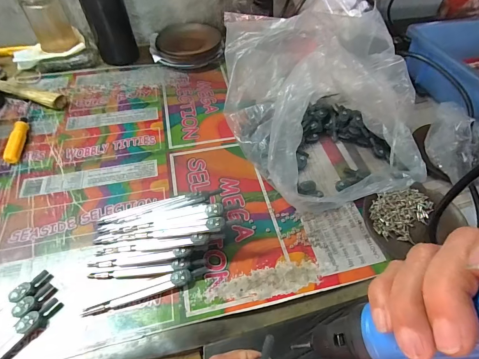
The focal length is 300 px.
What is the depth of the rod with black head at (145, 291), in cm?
27.9
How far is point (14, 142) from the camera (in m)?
0.384
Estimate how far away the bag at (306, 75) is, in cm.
40.2
